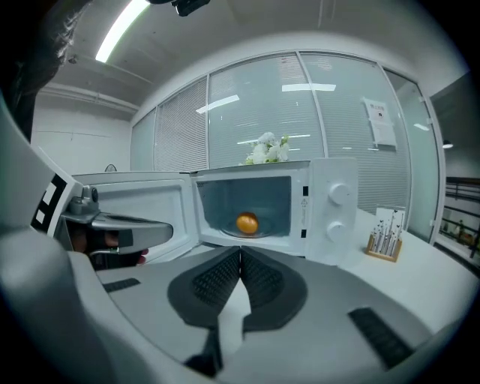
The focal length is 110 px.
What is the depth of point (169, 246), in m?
0.263
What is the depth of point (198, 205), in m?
0.355
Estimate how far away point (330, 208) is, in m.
0.188
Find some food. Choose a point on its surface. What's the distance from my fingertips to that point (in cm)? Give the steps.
Where the fingertips would meet: at (233, 243), depth ≈ 10.7 cm
Food: at (247, 222), depth ≈ 32.5 cm
Ahead = object depth - fingertip depth = 32.5 - 10.7 = 21.8 cm
Right of the fingertips ≈ 3.0 cm
Down from the fingertips ≈ 4.0 cm
Total distance = √(ahead² + right² + down²) = √(21.8² + 3.0² + 4.0²) = 22.4 cm
